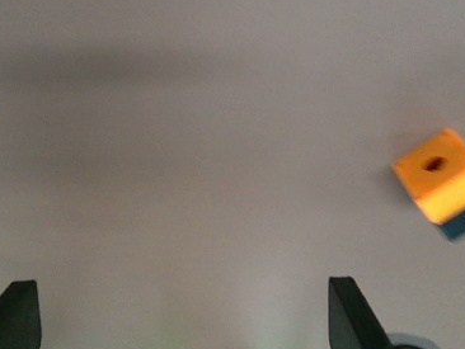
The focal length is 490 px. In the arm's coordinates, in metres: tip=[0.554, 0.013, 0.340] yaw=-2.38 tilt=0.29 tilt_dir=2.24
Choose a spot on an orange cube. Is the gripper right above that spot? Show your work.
Orange cube: pixel (447, 182)
Spot straight below the gripper: (210, 29)
Error right in the picture ≈ 0.225 m
Error up in the picture ≈ -0.133 m
Picture right, in the arm's axes = (cos(yaw), sin(yaw)) = (cos(-2.38), sin(-2.38)) = (-0.724, -0.690)
Picture up, in the arm's axes = (-sin(yaw), cos(yaw)) = (0.690, -0.724)
Move = error right · picture right + error up · picture up = 0.225 · (-0.724, -0.690) + (-0.133) · (0.690, -0.724) = (-0.255, -0.059) m
Target = tip + move = (0.554, 0.013) + (-0.255, -0.059) = (0.299, -0.046) m
Length of the move = √((-0.255)² + (-0.059)²) = 0.262 m
Lined up (within 0.02 m)? 0.262 ≥ 0.02, so no
